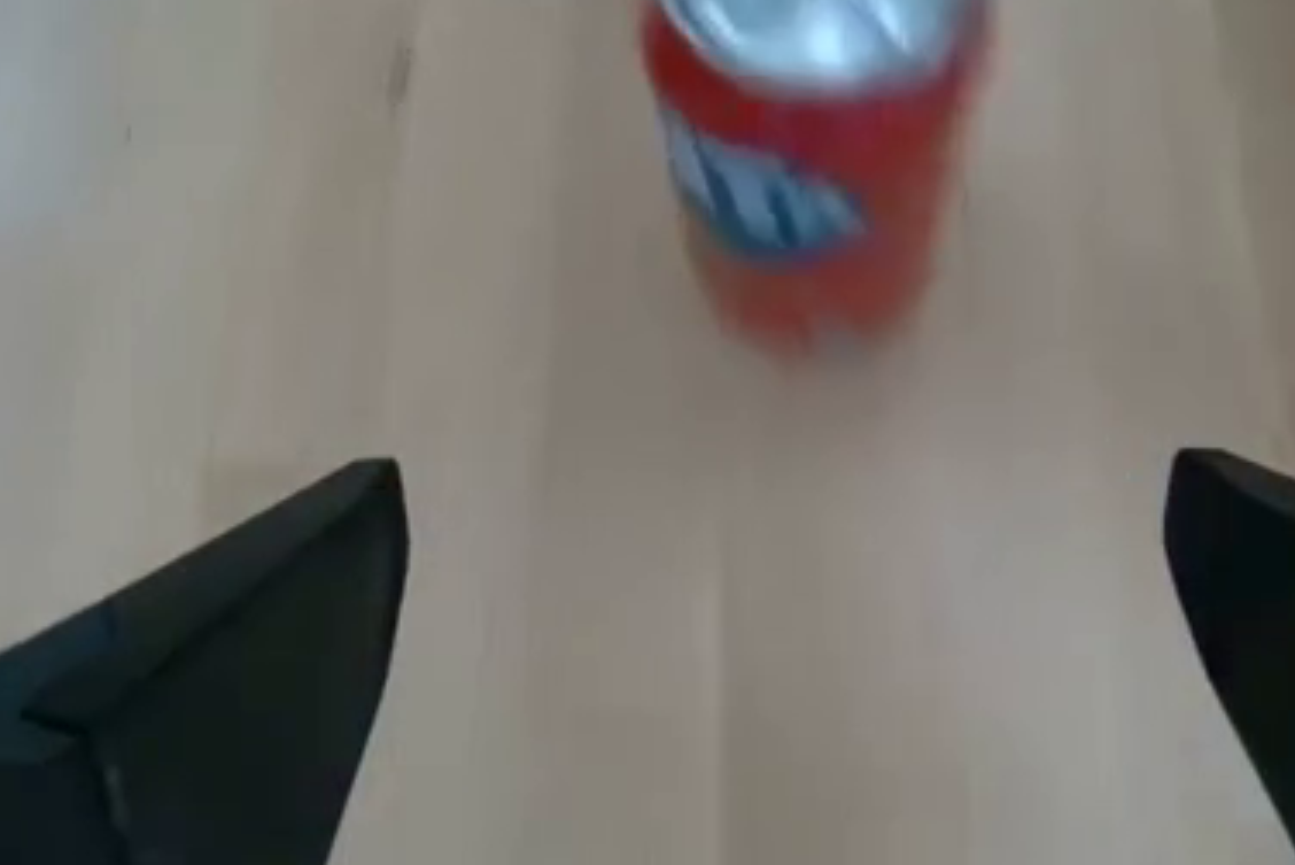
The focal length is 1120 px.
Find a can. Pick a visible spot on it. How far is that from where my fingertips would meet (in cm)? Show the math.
Where the fingertips would meet: at (788, 528), depth ≈ 10.9 cm
Can: at (814, 5), depth ≈ 18.5 cm
Forward = object depth - fingertip depth = 18.5 - 10.9 = 7.6 cm
Right of the fingertips ≈ 1.2 cm
Down from the fingertips ≈ -7.3 cm
Distance = sqrt(forward^2 + right^2 + down^2) = sqrt(7.6^2 + 1.2^2 + (-7.3)^2) = 10.6 cm
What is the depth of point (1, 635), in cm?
29.3
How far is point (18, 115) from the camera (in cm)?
35.3
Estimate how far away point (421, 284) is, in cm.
31.6
